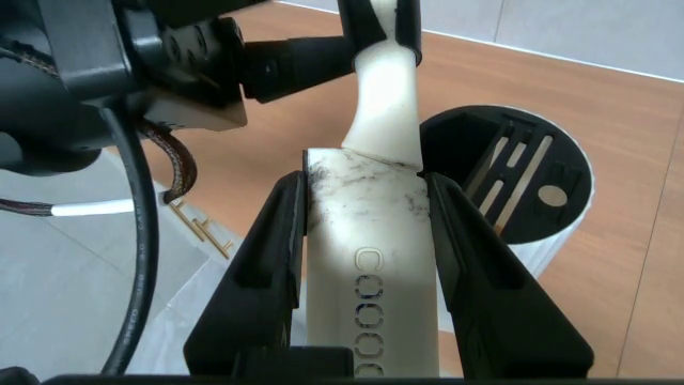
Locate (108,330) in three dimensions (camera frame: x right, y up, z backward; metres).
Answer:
(-0.769, -0.465, -1.134)

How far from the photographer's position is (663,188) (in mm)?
462

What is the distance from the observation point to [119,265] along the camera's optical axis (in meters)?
1.070

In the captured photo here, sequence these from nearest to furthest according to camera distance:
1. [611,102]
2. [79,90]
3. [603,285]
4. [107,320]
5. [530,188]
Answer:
[79,90] → [530,188] → [603,285] → [611,102] → [107,320]

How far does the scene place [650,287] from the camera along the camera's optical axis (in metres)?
0.388

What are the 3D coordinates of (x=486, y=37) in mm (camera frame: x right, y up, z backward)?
(298, 311, -691)

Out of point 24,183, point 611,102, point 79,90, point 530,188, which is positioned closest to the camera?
point 79,90

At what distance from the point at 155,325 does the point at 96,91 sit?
1500 mm

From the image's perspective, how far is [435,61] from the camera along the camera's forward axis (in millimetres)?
741

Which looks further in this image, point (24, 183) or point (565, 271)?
point (24, 183)

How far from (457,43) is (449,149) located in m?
0.527

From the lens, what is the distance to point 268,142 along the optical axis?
2.179 feet

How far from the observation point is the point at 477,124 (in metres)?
0.313

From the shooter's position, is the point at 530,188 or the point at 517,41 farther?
the point at 517,41

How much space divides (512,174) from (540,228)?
0.169ft

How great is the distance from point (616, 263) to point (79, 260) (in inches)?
47.72

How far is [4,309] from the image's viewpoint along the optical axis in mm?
875

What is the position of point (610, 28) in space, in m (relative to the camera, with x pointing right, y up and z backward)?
(0.446, 0.268, -0.557)

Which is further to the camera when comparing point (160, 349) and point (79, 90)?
point (160, 349)

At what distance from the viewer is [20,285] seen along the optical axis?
878 millimetres

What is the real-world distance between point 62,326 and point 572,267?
1.295m

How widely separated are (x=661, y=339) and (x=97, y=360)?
57.31 inches

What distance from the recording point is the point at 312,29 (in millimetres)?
925
